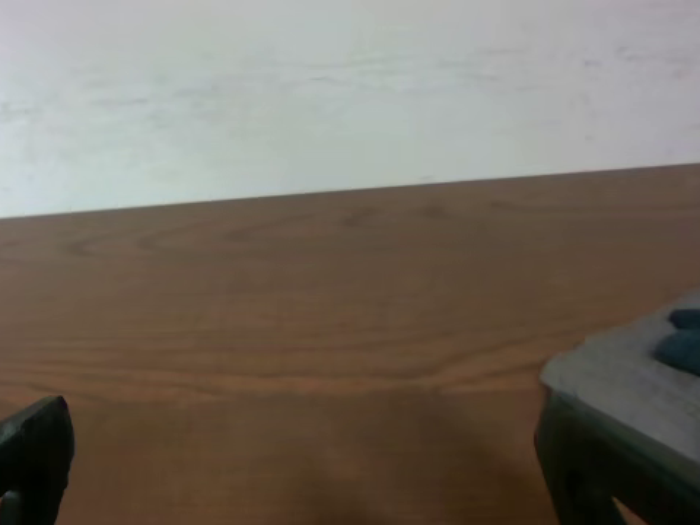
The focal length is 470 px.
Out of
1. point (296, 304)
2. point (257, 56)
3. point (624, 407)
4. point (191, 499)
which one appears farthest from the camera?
point (257, 56)

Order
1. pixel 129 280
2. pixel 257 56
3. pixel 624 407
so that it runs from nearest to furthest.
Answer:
pixel 624 407 < pixel 129 280 < pixel 257 56

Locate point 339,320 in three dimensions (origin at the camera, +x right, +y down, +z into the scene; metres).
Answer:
(-0.010, 0.047, 0.386)

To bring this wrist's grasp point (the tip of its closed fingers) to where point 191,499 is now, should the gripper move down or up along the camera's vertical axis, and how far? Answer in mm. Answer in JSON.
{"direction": "down", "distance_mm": 99}

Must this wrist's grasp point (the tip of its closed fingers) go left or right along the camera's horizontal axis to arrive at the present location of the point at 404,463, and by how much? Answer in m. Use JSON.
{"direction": "right", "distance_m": 0.041}

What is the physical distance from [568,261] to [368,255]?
0.582 ft

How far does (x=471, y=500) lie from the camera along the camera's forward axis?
254 millimetres

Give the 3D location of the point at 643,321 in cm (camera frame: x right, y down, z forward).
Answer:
(20.8, 4.2, 35.9)

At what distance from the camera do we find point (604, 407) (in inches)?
11.58

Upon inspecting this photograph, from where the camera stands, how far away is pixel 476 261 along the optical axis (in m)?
0.449

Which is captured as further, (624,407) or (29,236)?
(29,236)

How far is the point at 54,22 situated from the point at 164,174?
0.668ft

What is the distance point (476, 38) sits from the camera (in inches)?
20.47

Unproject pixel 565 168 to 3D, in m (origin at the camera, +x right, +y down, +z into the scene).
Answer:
(0.257, -0.113, 0.597)

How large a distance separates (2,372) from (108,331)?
85 mm

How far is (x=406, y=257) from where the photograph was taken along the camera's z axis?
461mm

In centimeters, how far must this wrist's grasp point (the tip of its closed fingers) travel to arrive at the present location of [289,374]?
25.0

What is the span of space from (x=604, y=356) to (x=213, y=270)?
33.6 cm

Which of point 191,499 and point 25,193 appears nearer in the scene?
point 191,499

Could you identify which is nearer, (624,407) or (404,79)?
(624,407)

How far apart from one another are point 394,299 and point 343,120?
10.04 inches

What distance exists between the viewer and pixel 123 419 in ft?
1.004

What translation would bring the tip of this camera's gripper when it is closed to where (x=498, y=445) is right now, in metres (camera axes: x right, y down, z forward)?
(0.095, 0.071, 0.188)

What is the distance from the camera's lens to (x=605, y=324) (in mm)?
366

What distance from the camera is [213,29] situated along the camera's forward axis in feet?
1.656

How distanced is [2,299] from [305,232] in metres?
0.317

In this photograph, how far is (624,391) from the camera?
30.1 centimetres
